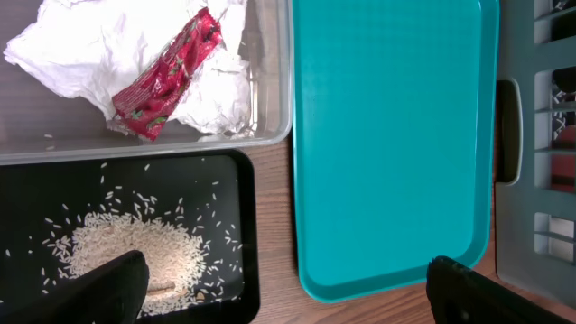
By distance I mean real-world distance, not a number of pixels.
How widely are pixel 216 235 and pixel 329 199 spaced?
14.1 centimetres

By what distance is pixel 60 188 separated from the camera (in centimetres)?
27.2

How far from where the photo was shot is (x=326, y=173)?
35.8 cm

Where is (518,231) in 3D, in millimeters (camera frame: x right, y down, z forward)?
(334, 101, 418)

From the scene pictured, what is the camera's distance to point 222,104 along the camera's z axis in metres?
0.299

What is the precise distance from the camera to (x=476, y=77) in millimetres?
416

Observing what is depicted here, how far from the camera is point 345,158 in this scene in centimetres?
36.4

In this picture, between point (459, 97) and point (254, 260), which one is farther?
point (459, 97)

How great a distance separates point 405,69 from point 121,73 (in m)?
0.327

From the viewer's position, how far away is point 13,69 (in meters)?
0.251

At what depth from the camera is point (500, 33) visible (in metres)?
0.417

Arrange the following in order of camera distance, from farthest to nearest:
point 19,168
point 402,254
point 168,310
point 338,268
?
point 402,254
point 338,268
point 168,310
point 19,168

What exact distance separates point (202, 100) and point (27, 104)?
0.489ft

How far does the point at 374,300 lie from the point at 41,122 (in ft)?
1.424

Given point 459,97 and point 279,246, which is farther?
point 459,97

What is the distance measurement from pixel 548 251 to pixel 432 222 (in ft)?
0.502

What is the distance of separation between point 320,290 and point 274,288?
59 millimetres

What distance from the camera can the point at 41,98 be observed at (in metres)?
0.259

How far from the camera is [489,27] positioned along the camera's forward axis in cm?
40.3

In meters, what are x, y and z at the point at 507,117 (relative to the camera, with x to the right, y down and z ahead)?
(0.324, -0.065, 0.427)

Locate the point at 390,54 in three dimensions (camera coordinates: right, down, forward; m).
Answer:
(0.130, -0.136, 0.370)

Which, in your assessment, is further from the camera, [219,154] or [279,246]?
[279,246]

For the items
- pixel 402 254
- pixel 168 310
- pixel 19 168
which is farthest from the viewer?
pixel 402 254
